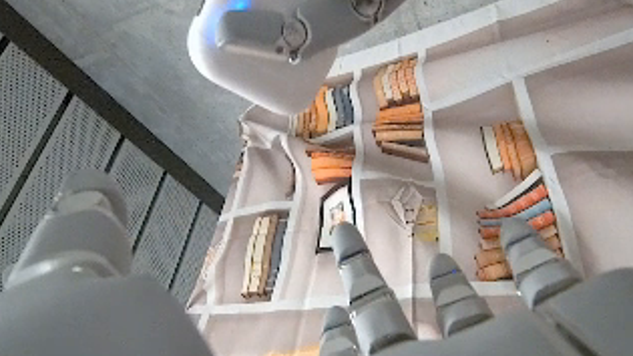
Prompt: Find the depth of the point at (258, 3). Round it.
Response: 17cm

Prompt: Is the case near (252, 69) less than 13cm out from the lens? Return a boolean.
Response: False

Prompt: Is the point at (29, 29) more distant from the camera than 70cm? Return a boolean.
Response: True

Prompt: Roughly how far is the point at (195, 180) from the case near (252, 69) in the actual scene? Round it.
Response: 166cm

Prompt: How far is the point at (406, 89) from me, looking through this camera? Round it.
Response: 86cm

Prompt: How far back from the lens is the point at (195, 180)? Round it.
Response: 178cm

